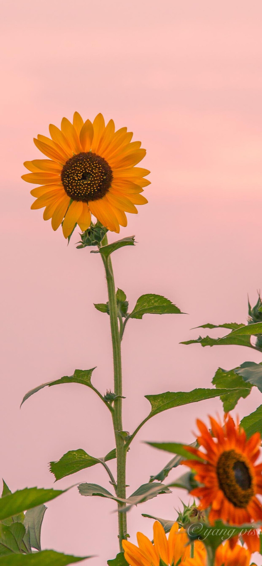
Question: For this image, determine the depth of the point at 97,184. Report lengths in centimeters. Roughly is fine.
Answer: 109 cm

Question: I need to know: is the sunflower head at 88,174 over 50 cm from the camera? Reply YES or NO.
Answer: YES

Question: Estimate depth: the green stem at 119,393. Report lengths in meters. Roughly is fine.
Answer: 1.10 m

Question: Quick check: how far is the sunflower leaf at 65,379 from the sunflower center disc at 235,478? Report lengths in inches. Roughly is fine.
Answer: 19 in

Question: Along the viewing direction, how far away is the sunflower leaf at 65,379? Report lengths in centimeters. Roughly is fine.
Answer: 111 cm

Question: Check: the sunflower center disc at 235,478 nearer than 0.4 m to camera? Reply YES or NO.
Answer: NO

